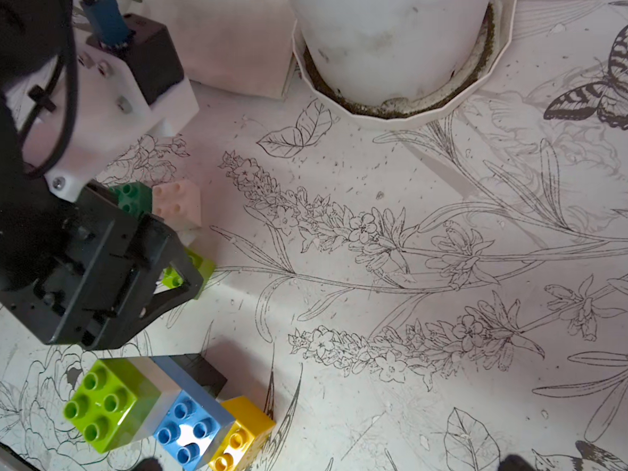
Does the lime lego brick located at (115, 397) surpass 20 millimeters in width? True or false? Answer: True.
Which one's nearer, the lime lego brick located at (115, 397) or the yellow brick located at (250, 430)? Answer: The lime lego brick.
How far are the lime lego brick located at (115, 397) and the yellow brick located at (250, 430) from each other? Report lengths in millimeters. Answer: 82 millimeters.
